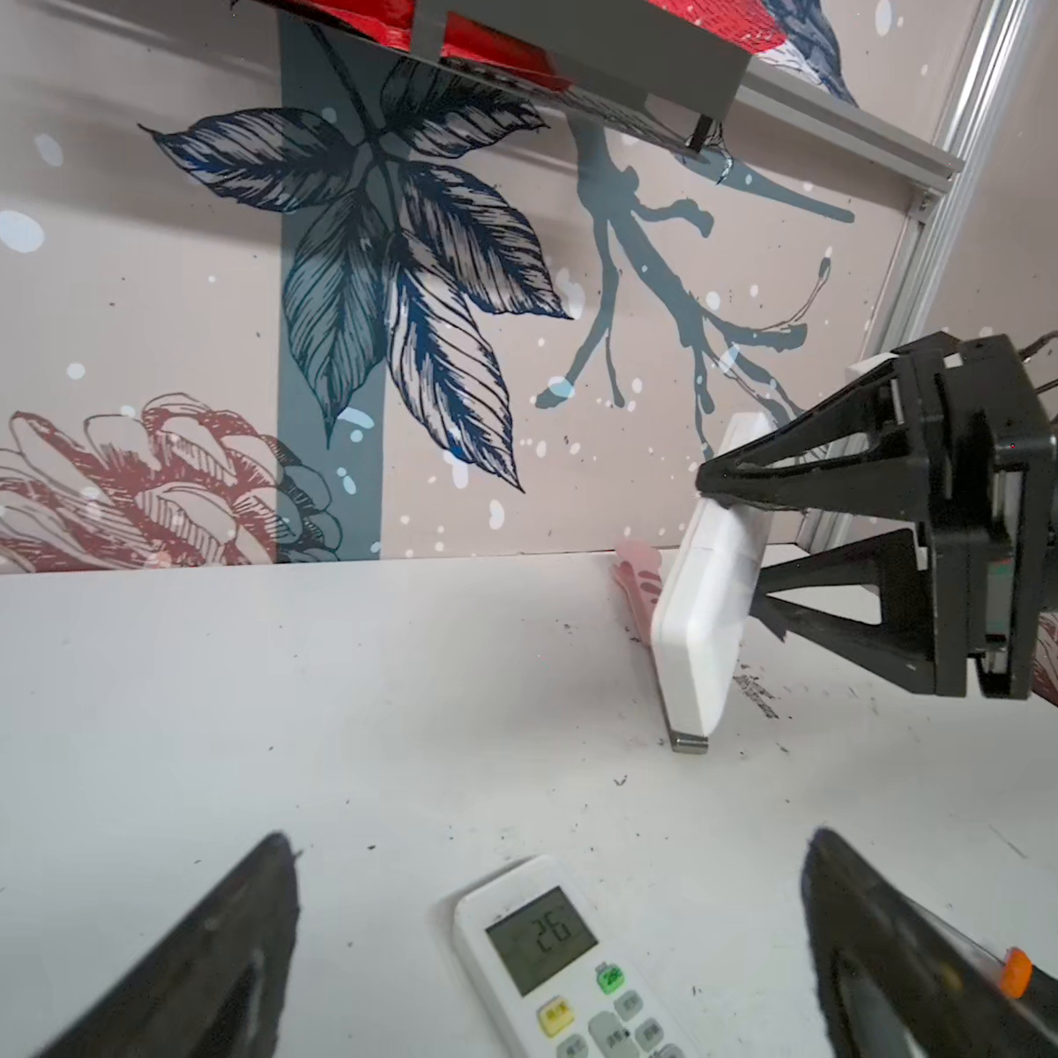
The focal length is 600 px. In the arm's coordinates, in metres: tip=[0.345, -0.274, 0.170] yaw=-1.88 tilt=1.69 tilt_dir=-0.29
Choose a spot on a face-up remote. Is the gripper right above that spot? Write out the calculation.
Face-up remote: at (569, 1001)
Going straight down, the gripper lands: below the image
Gap right in the image ≈ 0.038 m
Gap up in the image ≈ 0.075 m
Image right, in the arm's axes = (cos(yaw), sin(yaw)) = (cos(-1.88), sin(-1.88)) = (-0.304, -0.953)
Image up, in the arm's axes = (-sin(yaw), cos(yaw)) = (0.953, -0.304)
Move = gap right * image right + gap up * image up = 0.038 * (-0.304, -0.953) + 0.075 * (0.953, -0.304) = (0.060, -0.059) m
Goal = tip + move = (0.345, -0.274) + (0.060, -0.059) = (0.405, -0.333) m
Length of the move = sqrt(0.060^2 + (-0.059)^2) = 0.084 m
Lined up (within 0.02 m)? 0.084 >= 0.02, so no
